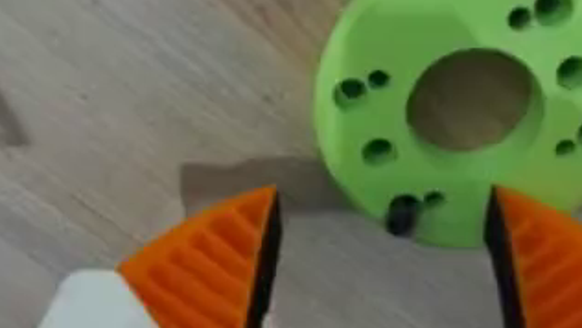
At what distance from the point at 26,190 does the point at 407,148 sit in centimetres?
12.4

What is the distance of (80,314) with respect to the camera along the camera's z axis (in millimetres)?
155

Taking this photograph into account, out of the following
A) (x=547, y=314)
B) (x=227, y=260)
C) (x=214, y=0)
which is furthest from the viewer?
(x=214, y=0)

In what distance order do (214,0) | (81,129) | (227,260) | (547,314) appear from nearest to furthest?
(547,314) → (227,260) → (214,0) → (81,129)

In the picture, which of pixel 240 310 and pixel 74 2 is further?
pixel 74 2

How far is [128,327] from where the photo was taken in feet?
0.493

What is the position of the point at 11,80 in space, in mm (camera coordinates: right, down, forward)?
(-82, -25, 214)

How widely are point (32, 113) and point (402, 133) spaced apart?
0.113 meters

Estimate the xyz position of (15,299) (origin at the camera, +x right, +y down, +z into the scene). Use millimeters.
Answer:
(-95, 48, 248)

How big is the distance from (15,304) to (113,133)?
0.079m

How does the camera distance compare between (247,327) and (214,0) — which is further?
(214,0)

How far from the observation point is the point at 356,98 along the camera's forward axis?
0.201m

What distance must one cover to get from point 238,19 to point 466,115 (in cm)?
7.3

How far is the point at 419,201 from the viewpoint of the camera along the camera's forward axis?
0.207m

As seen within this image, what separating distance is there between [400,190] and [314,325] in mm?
66

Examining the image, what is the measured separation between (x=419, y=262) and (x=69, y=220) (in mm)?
117

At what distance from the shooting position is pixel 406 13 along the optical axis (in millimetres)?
189

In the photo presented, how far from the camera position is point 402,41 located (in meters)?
0.190

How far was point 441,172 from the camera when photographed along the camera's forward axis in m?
0.203

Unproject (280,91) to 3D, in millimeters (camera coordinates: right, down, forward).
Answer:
(-3, -22, 206)

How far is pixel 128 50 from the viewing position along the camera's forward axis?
206 mm

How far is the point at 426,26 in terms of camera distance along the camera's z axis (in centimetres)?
18.9

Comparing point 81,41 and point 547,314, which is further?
point 81,41
